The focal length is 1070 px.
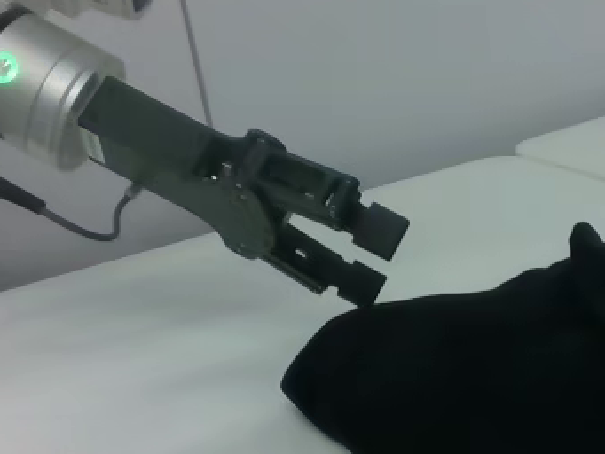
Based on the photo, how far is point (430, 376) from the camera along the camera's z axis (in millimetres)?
478

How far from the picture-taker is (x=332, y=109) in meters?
0.860

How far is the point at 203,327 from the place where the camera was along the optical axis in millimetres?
606

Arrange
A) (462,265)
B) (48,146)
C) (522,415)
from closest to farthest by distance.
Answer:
(522,415)
(48,146)
(462,265)

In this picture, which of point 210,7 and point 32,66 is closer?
point 32,66

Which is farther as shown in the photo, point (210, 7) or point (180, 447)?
point (210, 7)

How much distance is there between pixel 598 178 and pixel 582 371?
301 millimetres

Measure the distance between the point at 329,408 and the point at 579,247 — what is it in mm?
205

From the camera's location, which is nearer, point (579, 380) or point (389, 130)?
point (579, 380)

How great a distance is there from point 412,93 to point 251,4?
0.151m

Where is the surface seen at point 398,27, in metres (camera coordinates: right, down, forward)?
(0.076, -0.159, 0.858)

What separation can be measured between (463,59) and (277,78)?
158mm

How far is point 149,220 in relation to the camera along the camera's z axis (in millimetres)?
837

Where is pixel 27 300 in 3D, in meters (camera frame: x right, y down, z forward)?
(-0.177, 0.048, 0.707)

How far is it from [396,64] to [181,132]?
0.393 m

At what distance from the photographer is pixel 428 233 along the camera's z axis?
2.259 feet

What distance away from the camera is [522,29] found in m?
0.889

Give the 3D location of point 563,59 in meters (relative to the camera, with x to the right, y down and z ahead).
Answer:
(0.221, -0.143, 0.908)

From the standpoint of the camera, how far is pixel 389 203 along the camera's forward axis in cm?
76.7

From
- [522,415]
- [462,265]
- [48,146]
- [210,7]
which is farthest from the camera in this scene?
[210,7]

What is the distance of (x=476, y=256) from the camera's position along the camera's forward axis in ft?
2.071

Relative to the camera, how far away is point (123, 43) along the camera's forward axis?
0.802m

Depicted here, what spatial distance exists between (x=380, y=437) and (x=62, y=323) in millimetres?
283
